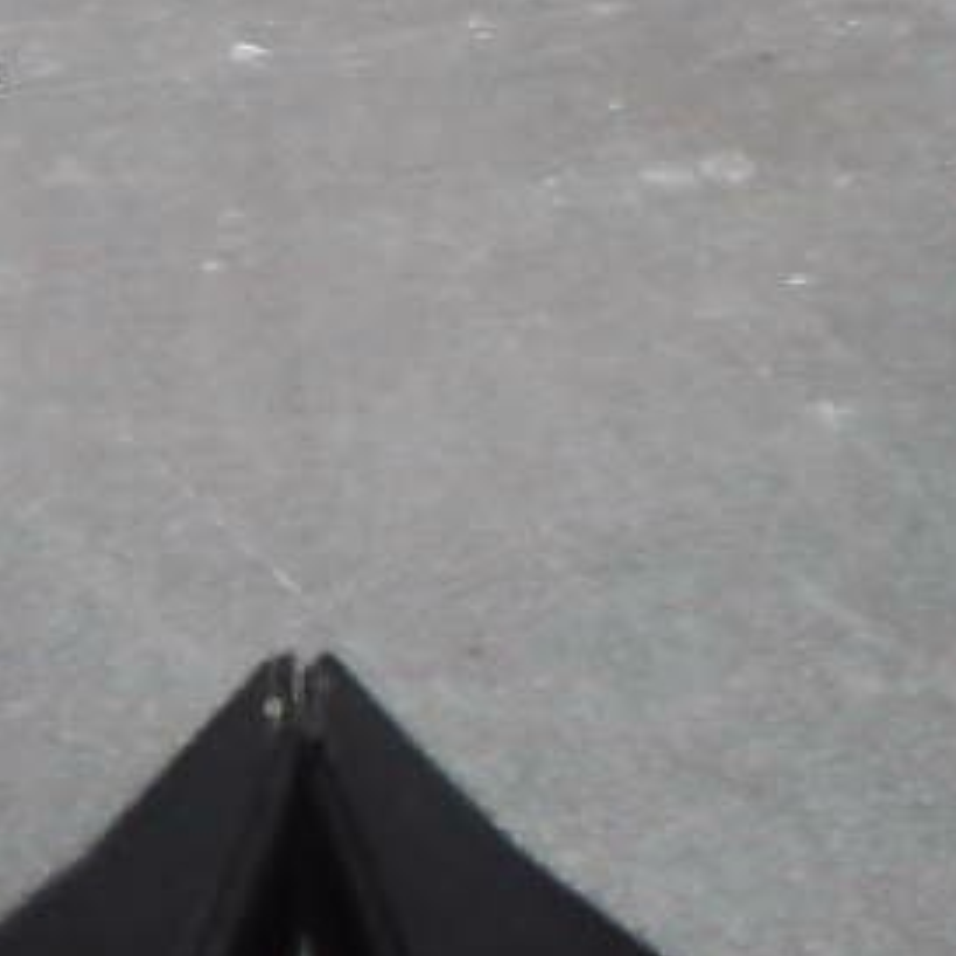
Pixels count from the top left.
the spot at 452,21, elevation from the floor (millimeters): 0
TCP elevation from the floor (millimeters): 106
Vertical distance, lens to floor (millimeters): 205
